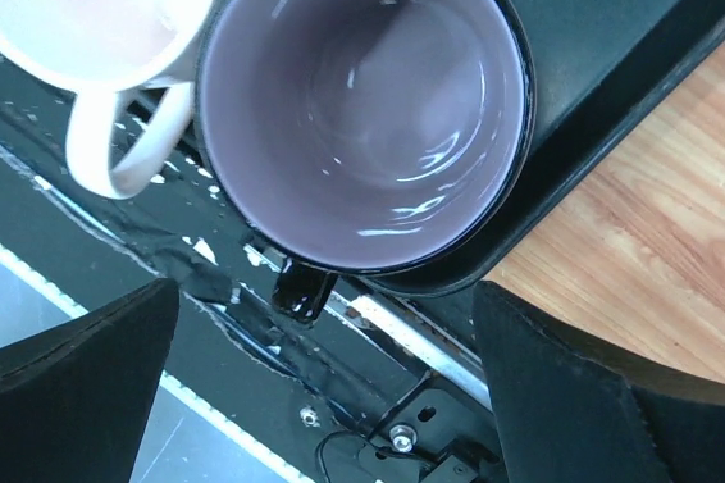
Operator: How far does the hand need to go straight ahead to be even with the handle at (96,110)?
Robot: Around 4.5 centimeters to go.
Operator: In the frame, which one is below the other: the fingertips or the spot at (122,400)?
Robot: The spot at (122,400) appears below the fingertips in the frame.
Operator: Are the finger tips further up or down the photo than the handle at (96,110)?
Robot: In the photo, the finger tips appear further down.
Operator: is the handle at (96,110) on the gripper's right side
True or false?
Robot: False
